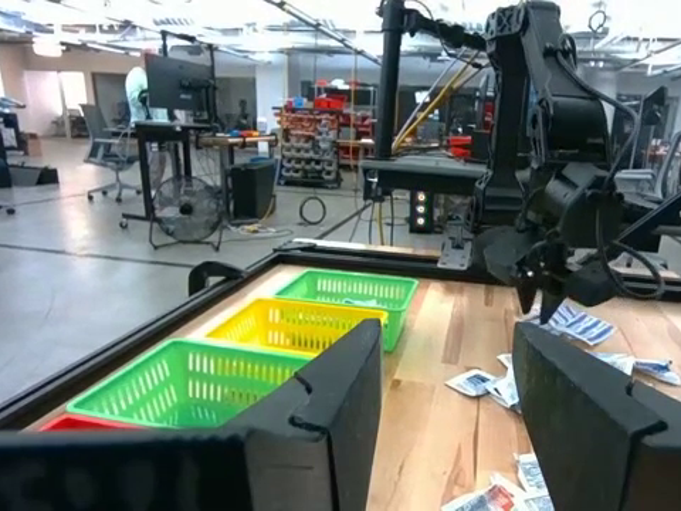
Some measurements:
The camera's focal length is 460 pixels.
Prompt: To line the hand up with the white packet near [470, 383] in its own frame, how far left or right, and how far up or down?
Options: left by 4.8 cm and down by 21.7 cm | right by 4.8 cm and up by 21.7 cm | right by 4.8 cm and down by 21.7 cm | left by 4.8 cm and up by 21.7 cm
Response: right by 4.8 cm and down by 21.7 cm

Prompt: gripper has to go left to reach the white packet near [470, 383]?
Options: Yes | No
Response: No

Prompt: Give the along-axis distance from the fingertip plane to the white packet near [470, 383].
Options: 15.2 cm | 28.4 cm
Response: 28.4 cm

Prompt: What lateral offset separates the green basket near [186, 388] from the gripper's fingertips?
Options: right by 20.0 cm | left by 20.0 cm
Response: left by 20.0 cm

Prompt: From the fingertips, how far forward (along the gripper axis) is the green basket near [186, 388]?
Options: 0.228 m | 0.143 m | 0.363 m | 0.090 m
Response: 0.228 m

